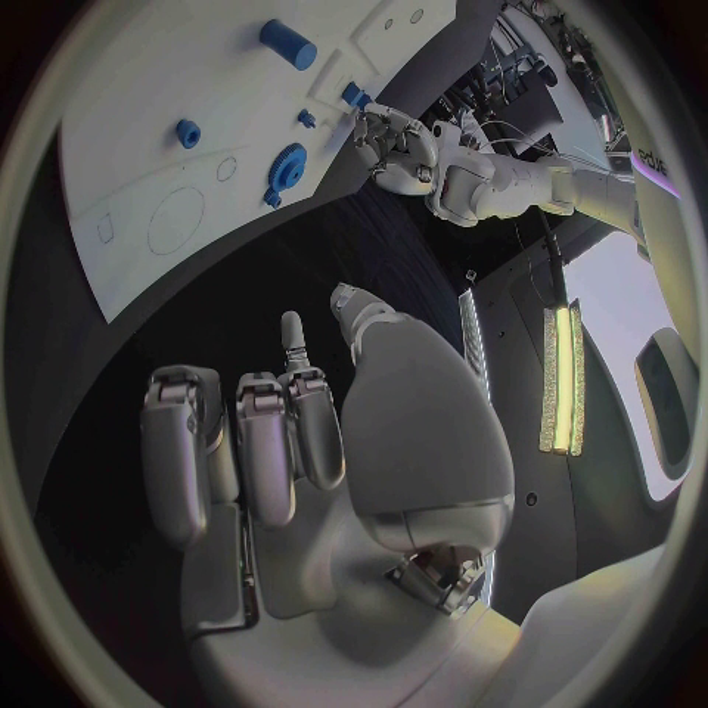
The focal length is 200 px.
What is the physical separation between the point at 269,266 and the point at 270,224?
74mm

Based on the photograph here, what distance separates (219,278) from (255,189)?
13.3cm

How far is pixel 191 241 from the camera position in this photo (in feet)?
0.535

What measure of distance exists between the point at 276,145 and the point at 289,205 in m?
0.211

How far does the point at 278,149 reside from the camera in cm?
17.4

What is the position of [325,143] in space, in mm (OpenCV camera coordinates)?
(-36, -260, 241)

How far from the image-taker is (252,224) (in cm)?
29.4

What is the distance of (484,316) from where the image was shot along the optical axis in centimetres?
234.1

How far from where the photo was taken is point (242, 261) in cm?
30.8

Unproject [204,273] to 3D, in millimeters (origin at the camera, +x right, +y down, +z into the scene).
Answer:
(-220, -98, 247)

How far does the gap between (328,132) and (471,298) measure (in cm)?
318.2

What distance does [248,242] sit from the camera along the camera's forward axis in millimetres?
318

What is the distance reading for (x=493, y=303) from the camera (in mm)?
2282

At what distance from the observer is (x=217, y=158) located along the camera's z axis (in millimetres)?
117

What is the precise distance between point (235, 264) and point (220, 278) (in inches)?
1.40

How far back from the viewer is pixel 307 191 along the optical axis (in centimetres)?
33.4

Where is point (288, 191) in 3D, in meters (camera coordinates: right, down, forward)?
(-0.099, -0.215, 0.278)
